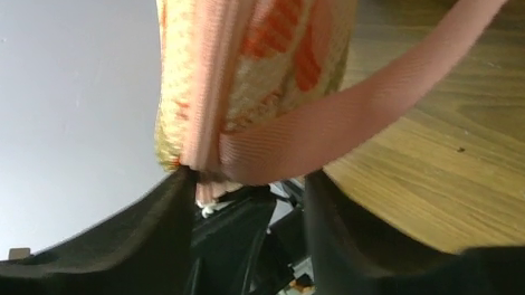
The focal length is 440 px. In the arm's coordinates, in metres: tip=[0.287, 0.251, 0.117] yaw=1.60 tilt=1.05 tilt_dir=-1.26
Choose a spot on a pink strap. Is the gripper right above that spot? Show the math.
Pink strap: at (257, 155)
Going straight down, the gripper lands at: (248, 172)
Offset right in the image: about 0.002 m
Offset up in the image: about 0.017 m
Image right, in the arm's axes = (cos(yaw), sin(yaw)) = (cos(1.60), sin(1.60)) = (-0.029, 1.000)
Image up, in the arm's axes = (-sin(yaw), cos(yaw)) = (-1.000, -0.029)
Move = offset right * image right + offset up * image up = 0.002 * (-0.029, 1.000) + 0.017 * (-1.000, -0.029) = (-0.017, 0.002) m
Target = tip + move = (0.287, 0.251) + (-0.017, 0.002) = (0.270, 0.253) m
Length of the move = sqrt((-0.017)^2 + 0.002^2) = 0.017 m
Lined up (within 0.02 m)? 0.017 < 0.02, so yes
